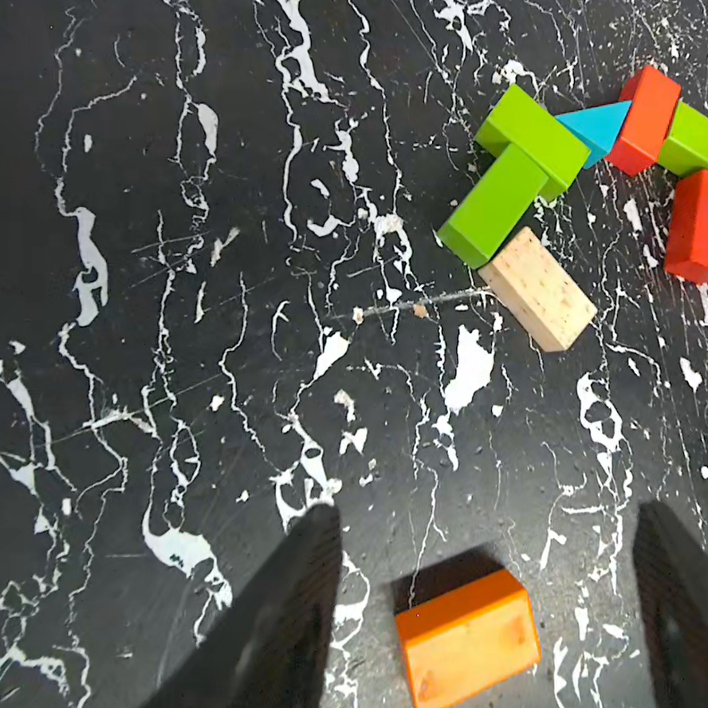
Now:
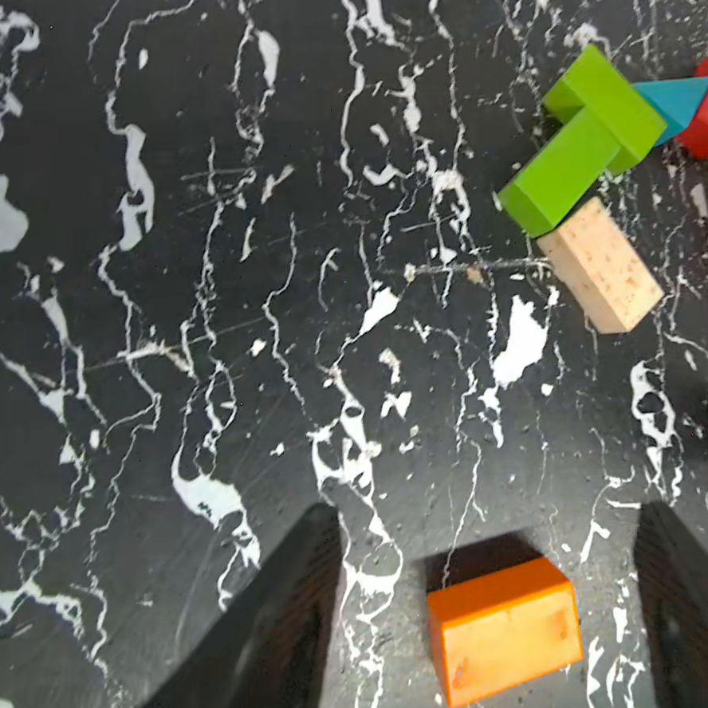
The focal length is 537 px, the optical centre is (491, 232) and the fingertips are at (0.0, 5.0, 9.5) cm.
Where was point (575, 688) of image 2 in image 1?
[542, 688]
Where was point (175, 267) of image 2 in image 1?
[132, 336]
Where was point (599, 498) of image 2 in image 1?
[554, 506]
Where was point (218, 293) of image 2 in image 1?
[175, 356]
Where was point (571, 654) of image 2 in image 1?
[530, 657]
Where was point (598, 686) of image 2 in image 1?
[565, 684]
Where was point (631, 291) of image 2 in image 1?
[565, 311]
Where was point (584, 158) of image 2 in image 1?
[513, 191]
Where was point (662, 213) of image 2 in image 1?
[597, 231]
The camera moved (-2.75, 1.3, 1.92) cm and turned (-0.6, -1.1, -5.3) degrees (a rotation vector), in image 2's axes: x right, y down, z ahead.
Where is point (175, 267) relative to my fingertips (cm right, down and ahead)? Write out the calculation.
Same point in image 1: (132, 336)
Lens distortion: small
With the camera's turn undone = (132, 336) rotated by (0.6, 1.1, 5.3) degrees = (140, 296)
Disparity in x = 140 − 175 = -35 px
Pixels from centre = 140 − 491 = -351 px
Depth = (focal length × move right − pixels from centre × move ahead) ÷ disparity = (537 × (-2.75) − (-351) × 1.92) ÷ (-35) = (-1476.75 − (-673.92)) ÷ (-35) = -802.83 ÷ (-35) = 22.9 cm
Right of the camera = (x − centre x) × depth ÷ focal length = (175 − 491) × 22.9 ÷ 537 = -13.5 cm
Down from the camera = (y − centre y) × depth ÷ focal length = (267 − 232) × 22.9 ÷ 537 = 1.5 cm
Offset = (right, down, depth) − fingertips = (-13.5, 1.5, 22.9) − (0.0, 5.0, 9.5) = (-13.5, -3.5, 13.4) cm
Would the fingertips close on that exact spot? no
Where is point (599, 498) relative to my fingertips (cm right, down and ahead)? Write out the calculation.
Same point in image 1: (554, 506)
Lens distortion: small
With the camera's turn undone = (554, 506) rotated by (0.6, 1.1, 5.3) degrees = (539, 505)
Disparity in x = 539 − 599 = -60 px
Pixels from centre = 539 − 491 = 48 px
Depth = (focal length × move right − pixels from centre × move ahead) ÷ disparity = (537 × (-2.75) − 48 × 1.92) ÷ (-60) = (-1476.75 − 92.16) ÷ (-60) = -1568.91 ÷ (-60) = 26.1 cm
Right of the camera ≈ 5.3 cm
Down from the camera ≈ 12.2 cm
Offset = (right, down, depth) − fingertips = (5.3, 12.2, 26.1) − (0.0, 5.0, 9.5) = (5.3, 7.2, 16.6) cm
Would the fingertips close on that exact spot? no
